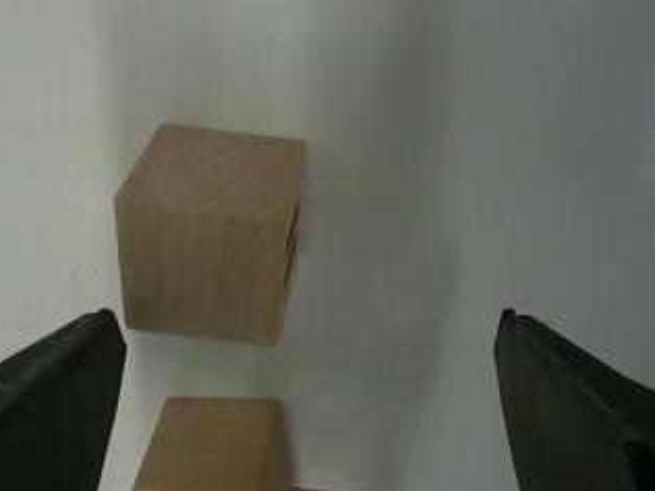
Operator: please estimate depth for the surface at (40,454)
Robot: roughly 112 mm
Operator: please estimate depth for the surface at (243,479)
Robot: roughly 183 mm
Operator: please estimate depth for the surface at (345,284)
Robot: roughly 179 mm
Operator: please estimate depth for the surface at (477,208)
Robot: roughly 165 mm
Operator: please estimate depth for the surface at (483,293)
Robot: roughly 176 mm
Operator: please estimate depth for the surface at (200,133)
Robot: roughly 160 mm
